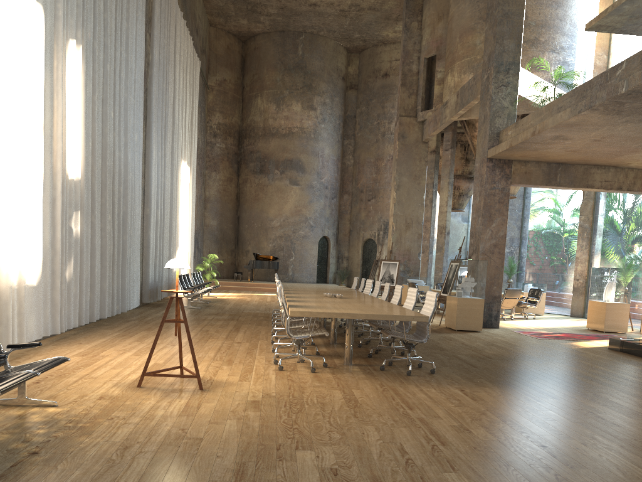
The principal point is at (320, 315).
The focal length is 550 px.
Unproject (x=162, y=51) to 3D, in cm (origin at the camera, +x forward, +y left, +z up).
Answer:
(1417, 409, 679)

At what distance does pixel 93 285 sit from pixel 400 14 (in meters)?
18.9

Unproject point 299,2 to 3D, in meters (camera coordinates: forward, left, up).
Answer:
(21.92, 0.86, 12.43)

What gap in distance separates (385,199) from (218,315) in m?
15.4

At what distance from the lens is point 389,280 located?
17.9 metres

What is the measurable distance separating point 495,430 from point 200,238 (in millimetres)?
21546

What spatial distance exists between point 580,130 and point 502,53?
12.0 feet

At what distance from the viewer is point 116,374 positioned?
5940 millimetres

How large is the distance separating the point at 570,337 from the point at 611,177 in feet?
13.2

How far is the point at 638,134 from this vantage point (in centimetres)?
975

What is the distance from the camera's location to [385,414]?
4897mm

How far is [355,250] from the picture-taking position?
27161mm

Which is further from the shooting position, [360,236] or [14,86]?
[360,236]

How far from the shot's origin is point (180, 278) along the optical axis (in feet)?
46.3

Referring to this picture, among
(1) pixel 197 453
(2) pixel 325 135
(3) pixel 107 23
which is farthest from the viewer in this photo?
(2) pixel 325 135

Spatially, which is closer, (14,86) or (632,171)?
(14,86)

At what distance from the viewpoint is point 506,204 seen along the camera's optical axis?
12578 millimetres

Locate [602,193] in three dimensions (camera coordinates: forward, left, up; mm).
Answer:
(30779, -15708, 6806)

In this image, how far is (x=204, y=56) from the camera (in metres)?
23.2

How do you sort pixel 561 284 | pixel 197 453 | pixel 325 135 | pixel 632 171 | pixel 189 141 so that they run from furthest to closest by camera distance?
pixel 561 284
pixel 325 135
pixel 189 141
pixel 632 171
pixel 197 453

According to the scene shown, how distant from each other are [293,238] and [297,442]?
2203 cm

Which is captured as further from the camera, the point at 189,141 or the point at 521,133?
the point at 189,141

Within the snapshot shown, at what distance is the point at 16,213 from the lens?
6.72 m
